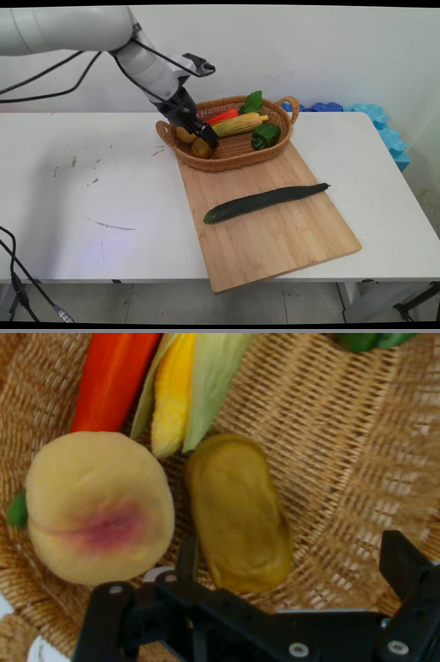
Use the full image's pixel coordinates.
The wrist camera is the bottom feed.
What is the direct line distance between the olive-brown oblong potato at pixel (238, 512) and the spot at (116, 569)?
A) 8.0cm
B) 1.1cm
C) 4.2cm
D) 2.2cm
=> A) 8.0cm
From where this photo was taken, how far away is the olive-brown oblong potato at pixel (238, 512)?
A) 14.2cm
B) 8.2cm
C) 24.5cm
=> C) 24.5cm
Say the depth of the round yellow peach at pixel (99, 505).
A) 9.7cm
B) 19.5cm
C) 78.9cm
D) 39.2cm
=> B) 19.5cm
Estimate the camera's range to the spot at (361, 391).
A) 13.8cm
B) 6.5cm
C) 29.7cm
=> C) 29.7cm
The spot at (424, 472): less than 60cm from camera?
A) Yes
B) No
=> A) Yes
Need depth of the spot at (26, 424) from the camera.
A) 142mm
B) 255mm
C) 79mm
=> B) 255mm
